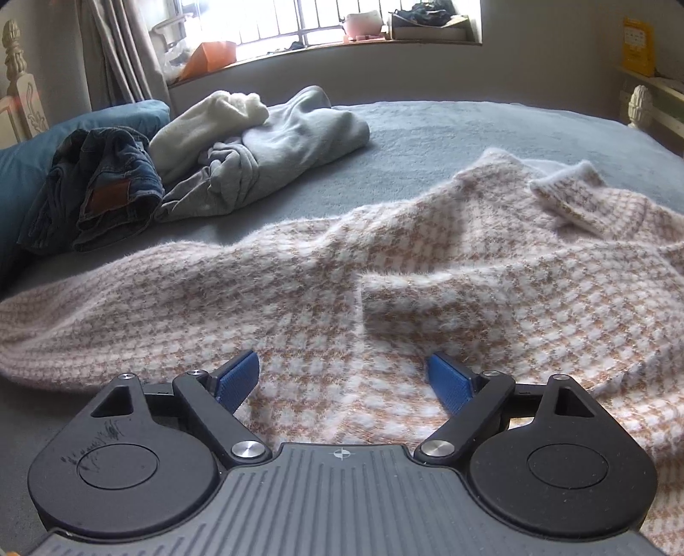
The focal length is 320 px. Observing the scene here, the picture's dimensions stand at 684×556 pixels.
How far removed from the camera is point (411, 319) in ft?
0.530

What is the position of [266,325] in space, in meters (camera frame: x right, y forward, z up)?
(-0.044, 0.178, -0.025)

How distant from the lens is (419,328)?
0.159 metres

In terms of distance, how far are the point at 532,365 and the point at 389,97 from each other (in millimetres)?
1295

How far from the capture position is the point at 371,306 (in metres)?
0.169

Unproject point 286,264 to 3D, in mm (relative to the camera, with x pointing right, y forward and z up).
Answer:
(-35, 197, 10)

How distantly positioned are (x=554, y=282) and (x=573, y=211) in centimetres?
12.0

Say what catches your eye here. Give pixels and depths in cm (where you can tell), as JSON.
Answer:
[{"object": "grey garment", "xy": [278, 146], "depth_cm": 36.0}, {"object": "grey-blue bed cover", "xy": [428, 128], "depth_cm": 44.6}, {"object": "blue pillow", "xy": [26, 163]}, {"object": "fuzzy pink-and-white houndstooth sweater", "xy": [428, 278], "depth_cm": 17.1}]

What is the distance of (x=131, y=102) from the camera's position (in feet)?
3.006

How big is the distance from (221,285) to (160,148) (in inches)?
15.64

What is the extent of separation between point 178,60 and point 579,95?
1928 mm

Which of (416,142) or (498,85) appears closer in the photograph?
(416,142)

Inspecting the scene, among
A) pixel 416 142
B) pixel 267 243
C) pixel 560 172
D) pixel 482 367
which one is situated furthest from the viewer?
pixel 416 142

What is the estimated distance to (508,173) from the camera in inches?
10.92

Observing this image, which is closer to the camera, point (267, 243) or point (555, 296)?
point (555, 296)

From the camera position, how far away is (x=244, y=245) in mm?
214

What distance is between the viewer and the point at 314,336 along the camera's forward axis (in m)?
0.172

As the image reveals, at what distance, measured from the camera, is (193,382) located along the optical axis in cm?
8.7
